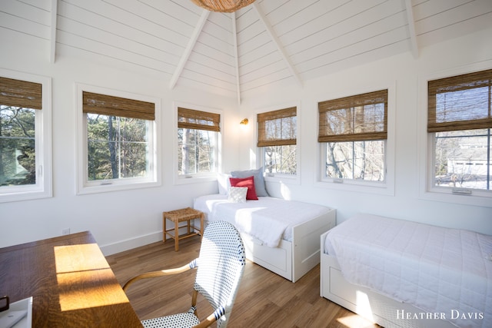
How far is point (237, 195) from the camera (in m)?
3.22
